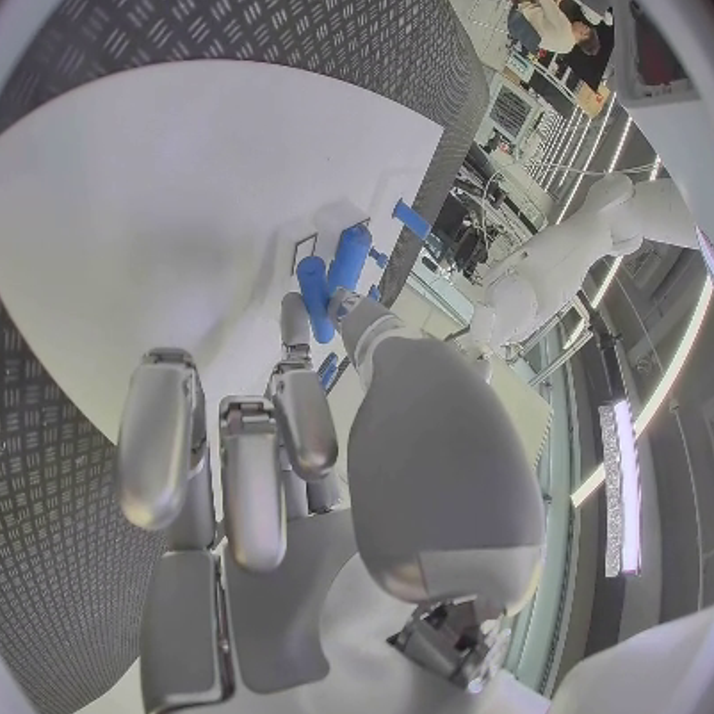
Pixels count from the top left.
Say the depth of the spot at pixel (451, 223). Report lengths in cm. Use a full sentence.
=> Measured from the camera, the spot at pixel (451, 223) is 151.7 centimetres away.
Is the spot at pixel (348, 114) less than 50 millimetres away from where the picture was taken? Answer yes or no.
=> no
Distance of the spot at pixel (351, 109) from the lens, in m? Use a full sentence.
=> Looking through the camera, the spot at pixel (351, 109) is about 0.109 metres away.
